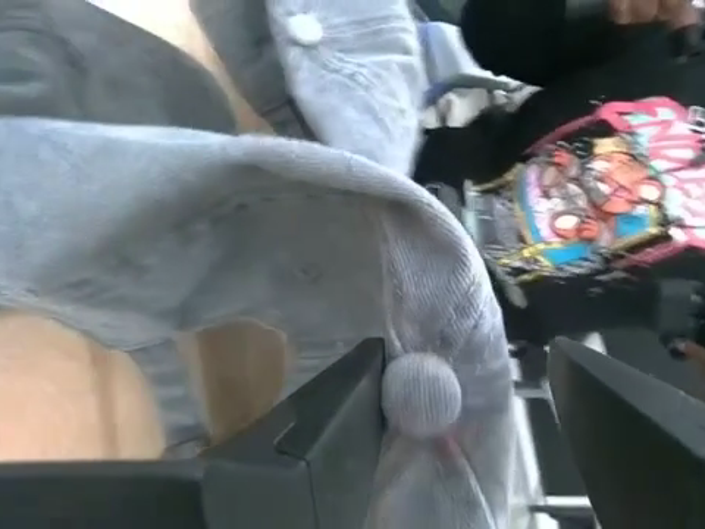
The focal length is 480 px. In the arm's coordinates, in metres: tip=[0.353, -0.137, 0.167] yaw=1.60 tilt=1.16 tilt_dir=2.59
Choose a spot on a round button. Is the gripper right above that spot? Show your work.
Round button: at (422, 390)
Spot straight below the gripper: (462, 353)
Gap right in the image ≈ -0.011 m
Gap up in the image ≈ -0.011 m
Image right, in the arm's axes = (cos(yaw), sin(yaw)) = (cos(1.60), sin(1.60)) = (-0.029, 1.000)
Image up, in the arm's axes = (-sin(yaw), cos(yaw)) = (-1.000, -0.029)
Move = gap right × image right + gap up × image up = -0.011 × (-0.029, 1.000) + (-0.011) × (-1.000, -0.029) = (0.011, -0.011) m
Target = tip + move = (0.353, -0.137) + (0.011, -0.011) = (0.364, -0.148) m
Distance to move = √(0.011² + (-0.011)²) = 0.016 m
Lined up (within 0.02 m)? 0.016 < 0.02, so yes
